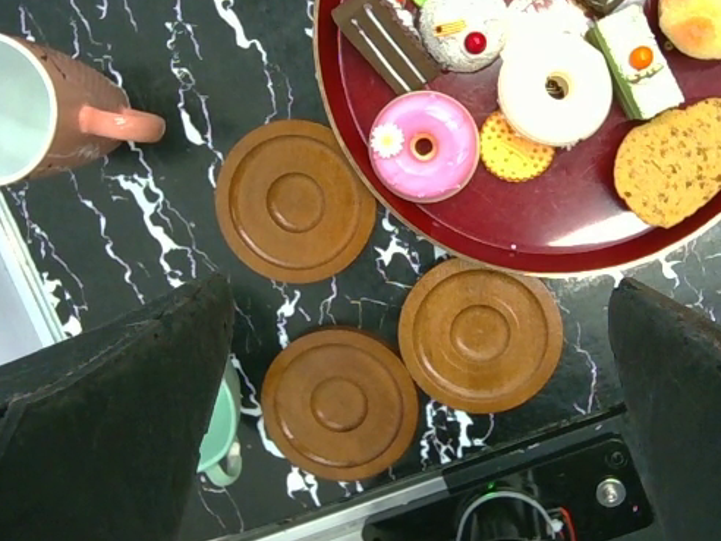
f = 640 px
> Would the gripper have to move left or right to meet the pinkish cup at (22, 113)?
left
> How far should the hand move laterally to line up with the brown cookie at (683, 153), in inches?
6 right
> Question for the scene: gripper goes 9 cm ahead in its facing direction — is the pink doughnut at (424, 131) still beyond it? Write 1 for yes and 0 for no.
1
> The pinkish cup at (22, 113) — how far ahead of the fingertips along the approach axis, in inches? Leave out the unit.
8
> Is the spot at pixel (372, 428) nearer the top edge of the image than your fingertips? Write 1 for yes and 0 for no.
0
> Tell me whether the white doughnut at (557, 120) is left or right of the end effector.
right
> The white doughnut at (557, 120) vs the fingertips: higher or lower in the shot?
higher
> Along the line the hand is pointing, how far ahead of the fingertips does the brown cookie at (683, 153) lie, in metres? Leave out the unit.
0.19
